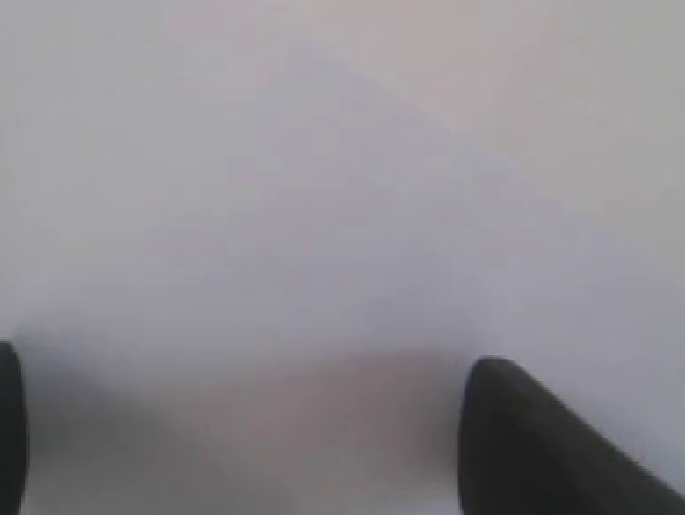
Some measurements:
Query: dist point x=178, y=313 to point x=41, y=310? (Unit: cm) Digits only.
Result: 1.9
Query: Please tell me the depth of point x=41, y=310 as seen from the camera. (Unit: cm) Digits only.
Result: 12.0
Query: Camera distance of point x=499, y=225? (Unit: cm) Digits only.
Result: 12.7
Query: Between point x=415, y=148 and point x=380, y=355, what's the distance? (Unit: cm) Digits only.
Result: 3.0
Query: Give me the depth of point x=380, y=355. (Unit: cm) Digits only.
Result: 12.7
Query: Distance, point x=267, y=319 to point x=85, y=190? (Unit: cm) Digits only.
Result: 3.2
